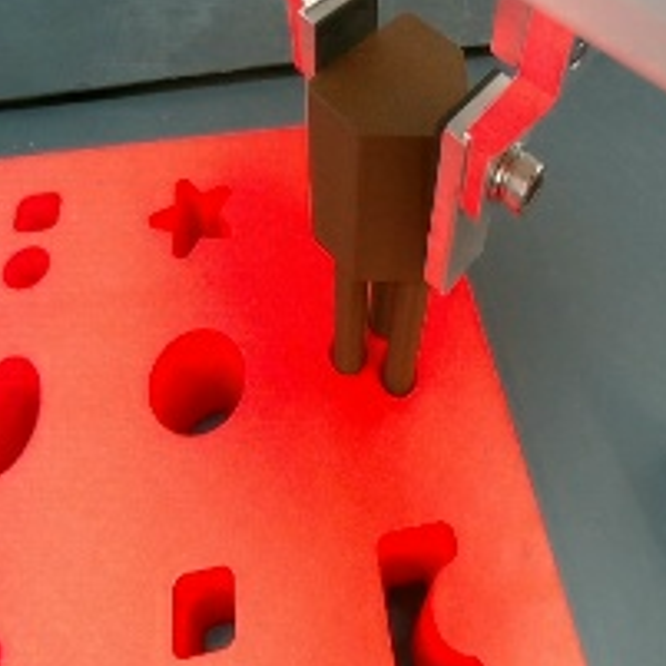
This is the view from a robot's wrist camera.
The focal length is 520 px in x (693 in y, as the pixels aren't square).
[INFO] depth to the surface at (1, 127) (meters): 0.336
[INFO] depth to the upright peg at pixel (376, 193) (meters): 0.133
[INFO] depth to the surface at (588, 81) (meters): 0.372
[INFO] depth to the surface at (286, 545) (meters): 0.172
